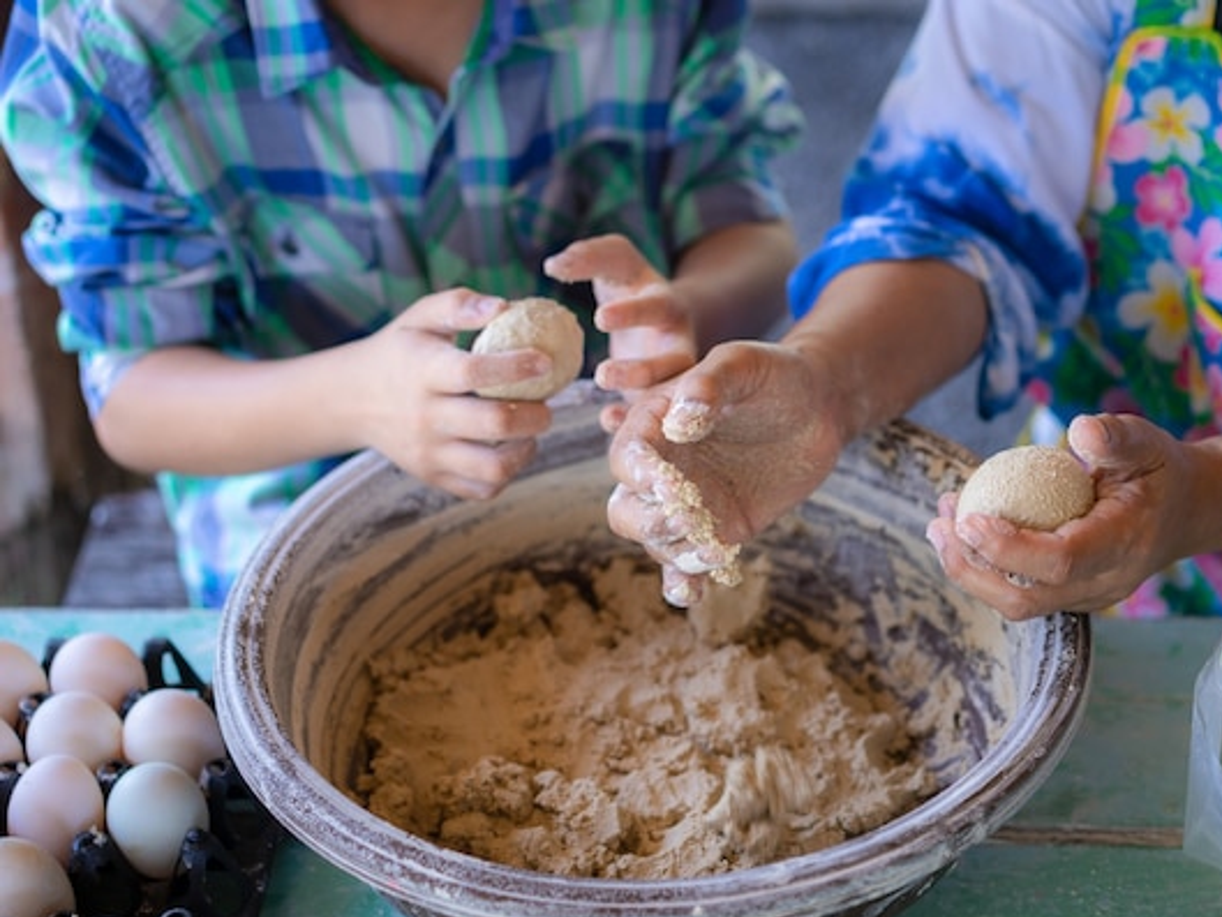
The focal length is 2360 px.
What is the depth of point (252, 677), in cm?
106.3
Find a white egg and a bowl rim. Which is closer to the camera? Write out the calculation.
White egg: pixel (155, 816), depth ≈ 109.4 cm
Bowl rim: pixel (590, 897), depth ≈ 96.0 cm
Compare the depths: 96.0 < 109.4
Closer: bowl rim
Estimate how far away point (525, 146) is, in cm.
143.2
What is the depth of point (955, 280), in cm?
132.3
